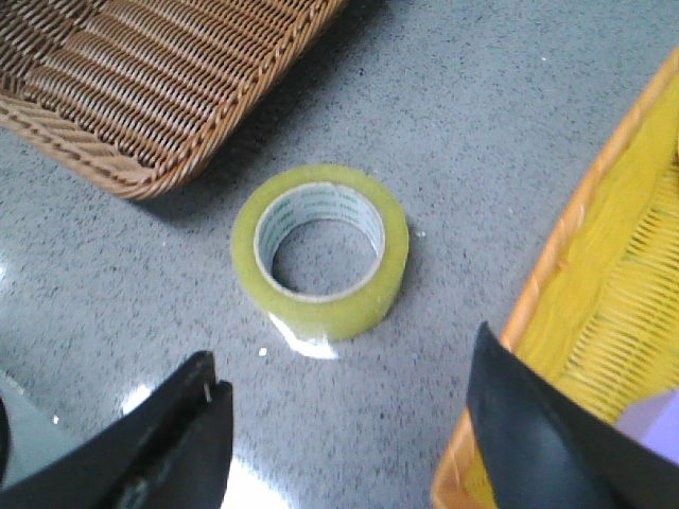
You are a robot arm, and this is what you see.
### Work out how far the spot at (x=586, y=100) is from the camera's viewpoint.
approximately 41.4 centimeters

### Work out how far the spot at (x=507, y=457) is from the camera's viewpoint.
approximately 9.4 centimeters

### Work out how far the spot at (x=318, y=146) is from the camera's viewpoint.
approximately 41.0 centimeters

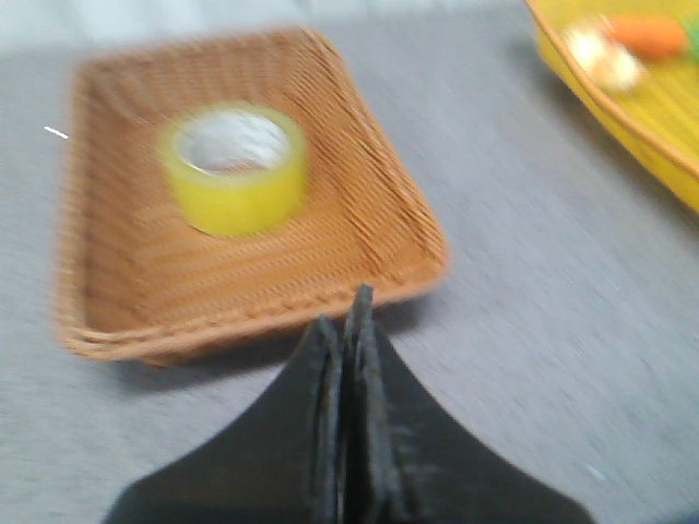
### Work out how far the spot at (x=478, y=54) is from the camera's viewpoint.
approximately 68.0 centimeters

### Work out how far the spot at (x=102, y=282) is from the camera's viewpoint.
approximately 35.0 centimeters

### Work out how far the spot at (x=123, y=338) is from the camera's viewpoint.
approximately 29.3 centimeters

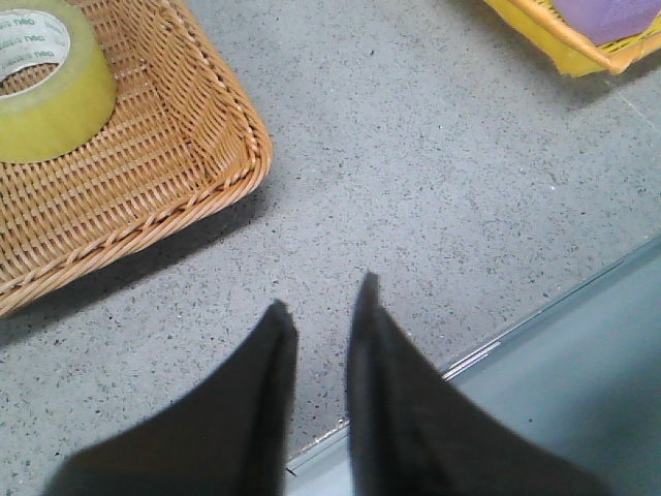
### Work out how far the spot at (x=429, y=85) is from the camera's viewpoint.
approximately 41.7 centimeters

### Work out how far the spot at (x=122, y=307) is from the camera's viewpoint.
approximately 32.6 centimeters

### Work out how far the spot at (x=44, y=392) is from the camera's viewpoint.
approximately 30.1 centimeters

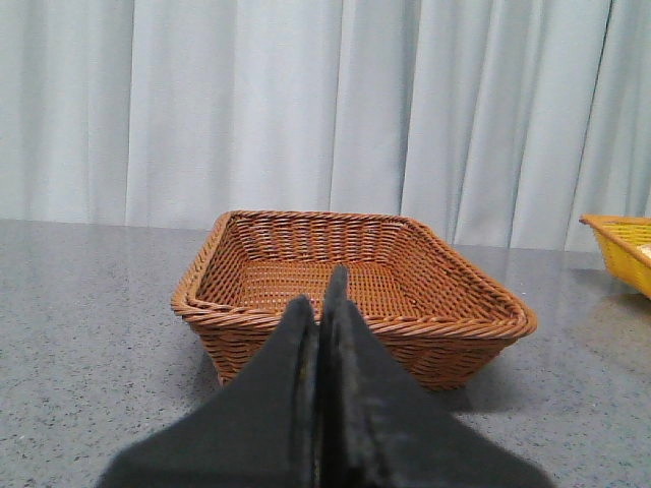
### Work out how far the spot at (x=382, y=334) is from the camera's viewpoint.
approximately 30.2 centimeters

### Work out how far the spot at (x=118, y=136) is from the camera's viewpoint.
approximately 75.1 centimeters

### Work out how far the spot at (x=223, y=353) is from the camera's viewpoint.
approximately 31.8 centimeters

